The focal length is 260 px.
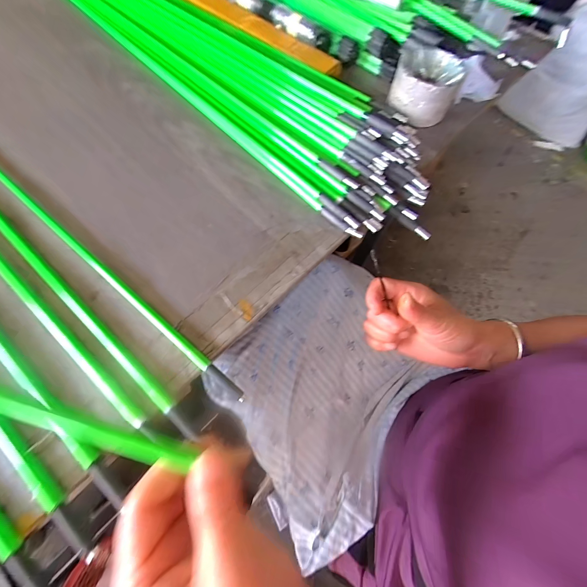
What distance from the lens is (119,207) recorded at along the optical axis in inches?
11.24

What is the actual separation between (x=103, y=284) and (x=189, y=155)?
18.2 centimetres

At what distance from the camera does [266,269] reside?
0.27m

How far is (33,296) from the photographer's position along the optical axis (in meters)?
0.24

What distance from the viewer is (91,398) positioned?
0.694 feet

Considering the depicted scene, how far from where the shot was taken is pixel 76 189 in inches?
11.41

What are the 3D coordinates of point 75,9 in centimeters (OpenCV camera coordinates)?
(-33.2, -43.3, 40.0)

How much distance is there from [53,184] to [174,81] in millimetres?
207

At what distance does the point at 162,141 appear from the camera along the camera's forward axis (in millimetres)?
323

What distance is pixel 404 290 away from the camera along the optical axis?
0.898ft

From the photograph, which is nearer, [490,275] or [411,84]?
[411,84]

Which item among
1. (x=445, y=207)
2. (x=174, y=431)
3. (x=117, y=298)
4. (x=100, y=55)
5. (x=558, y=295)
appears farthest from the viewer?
(x=445, y=207)

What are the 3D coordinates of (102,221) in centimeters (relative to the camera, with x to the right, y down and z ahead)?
(-20.3, -7.7, 27.8)

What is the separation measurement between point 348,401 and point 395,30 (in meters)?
0.53

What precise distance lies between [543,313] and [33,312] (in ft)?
4.92

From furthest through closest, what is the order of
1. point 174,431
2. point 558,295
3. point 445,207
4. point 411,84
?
point 445,207
point 558,295
point 411,84
point 174,431

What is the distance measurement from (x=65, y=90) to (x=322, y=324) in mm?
468

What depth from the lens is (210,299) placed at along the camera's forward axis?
0.25m

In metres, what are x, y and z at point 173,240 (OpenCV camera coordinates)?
(-0.124, -0.055, 0.272)

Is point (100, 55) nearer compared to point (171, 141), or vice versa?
point (171, 141)

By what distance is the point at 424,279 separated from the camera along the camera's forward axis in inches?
45.33

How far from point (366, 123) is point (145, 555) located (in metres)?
0.39

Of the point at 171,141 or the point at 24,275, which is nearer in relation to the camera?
the point at 24,275
